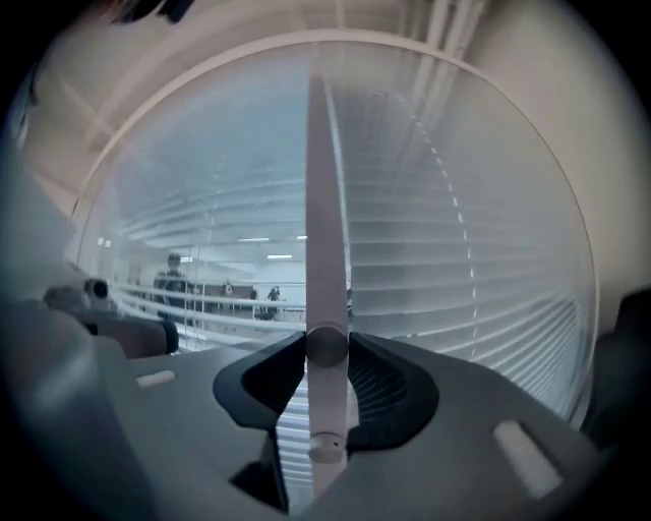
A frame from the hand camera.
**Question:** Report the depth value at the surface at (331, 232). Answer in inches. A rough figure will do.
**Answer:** 5 inches.

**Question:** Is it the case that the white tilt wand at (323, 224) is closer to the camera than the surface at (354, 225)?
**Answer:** Yes.

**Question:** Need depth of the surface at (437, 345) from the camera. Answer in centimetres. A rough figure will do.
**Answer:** 13 centimetres.

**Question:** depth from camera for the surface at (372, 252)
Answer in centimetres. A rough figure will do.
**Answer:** 15 centimetres.

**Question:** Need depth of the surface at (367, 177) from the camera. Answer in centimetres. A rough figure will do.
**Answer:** 17 centimetres.

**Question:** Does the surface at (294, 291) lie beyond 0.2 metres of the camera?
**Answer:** No.

